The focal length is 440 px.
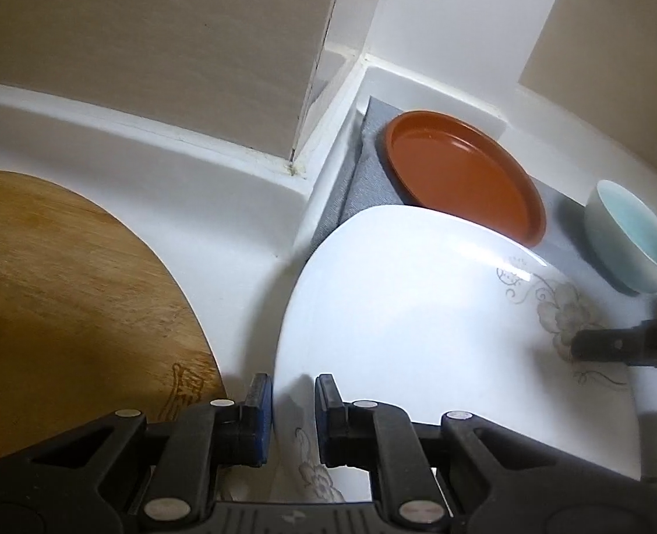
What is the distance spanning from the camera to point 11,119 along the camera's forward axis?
214 mm

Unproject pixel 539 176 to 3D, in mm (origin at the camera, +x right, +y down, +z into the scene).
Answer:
(233, -100, 430)

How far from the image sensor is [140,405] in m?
0.155

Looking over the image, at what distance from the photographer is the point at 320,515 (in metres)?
0.059

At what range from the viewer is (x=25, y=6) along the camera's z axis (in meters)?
0.168

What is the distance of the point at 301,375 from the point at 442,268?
11.4 cm

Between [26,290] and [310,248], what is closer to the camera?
[26,290]

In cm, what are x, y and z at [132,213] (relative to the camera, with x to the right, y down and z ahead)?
(-11.5, -3.2, 23.6)

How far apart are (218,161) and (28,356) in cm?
13.2

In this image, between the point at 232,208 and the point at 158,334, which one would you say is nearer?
the point at 158,334

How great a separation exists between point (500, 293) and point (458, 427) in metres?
0.170

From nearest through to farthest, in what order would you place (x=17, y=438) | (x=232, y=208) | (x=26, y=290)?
(x=17, y=438) → (x=26, y=290) → (x=232, y=208)

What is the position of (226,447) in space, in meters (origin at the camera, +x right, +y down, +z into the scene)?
(-0.024, 0.044, 0.096)

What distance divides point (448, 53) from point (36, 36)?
33.3cm

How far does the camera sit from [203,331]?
20.5 centimetres

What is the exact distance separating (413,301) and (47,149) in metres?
0.240

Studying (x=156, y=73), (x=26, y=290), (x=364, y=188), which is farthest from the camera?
(x=364, y=188)

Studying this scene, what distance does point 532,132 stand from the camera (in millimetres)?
505

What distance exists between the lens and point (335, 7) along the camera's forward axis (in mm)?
161

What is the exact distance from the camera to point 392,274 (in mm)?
224

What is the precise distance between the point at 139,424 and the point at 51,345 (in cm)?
10.8

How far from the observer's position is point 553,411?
20.5cm

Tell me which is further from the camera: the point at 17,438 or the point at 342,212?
the point at 342,212
